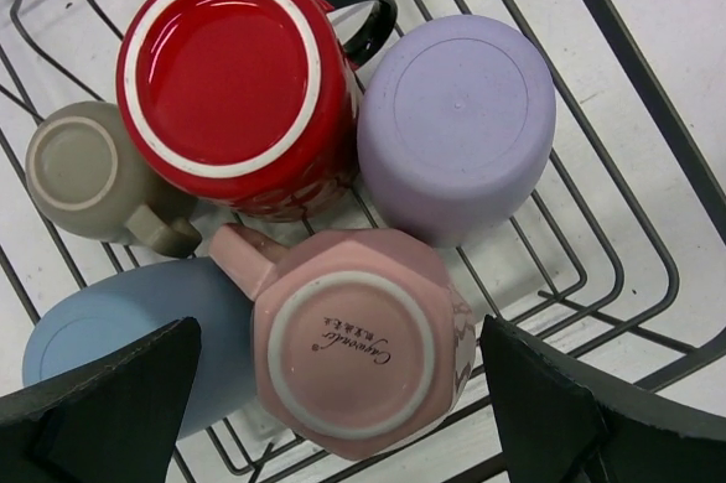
### For an arm entering from the left edge of the camera's view, which of the red mug @ <224, 79> or the olive-green mug @ <82, 172> is first in line?
the olive-green mug

### Measuring each object's horizontal distance from the right edge of the image, which is farther, the light blue cup or the pink mug @ <354, 346>?
the light blue cup

### Supposing the image were spun a quarter turn four times, would the light blue cup lie to the right or left of the red mug @ <224, 79>?
left

### Suppose someone exchanges the positions of the olive-green mug @ <82, 172> and the lavender tumbler; where would the lavender tumbler sit relative to the olive-green mug @ <82, 172> in the photo, left or right?
left

### If the olive-green mug @ <82, 172> were moved to exactly where the lavender tumbler is, would it look smaller in the photo?
no

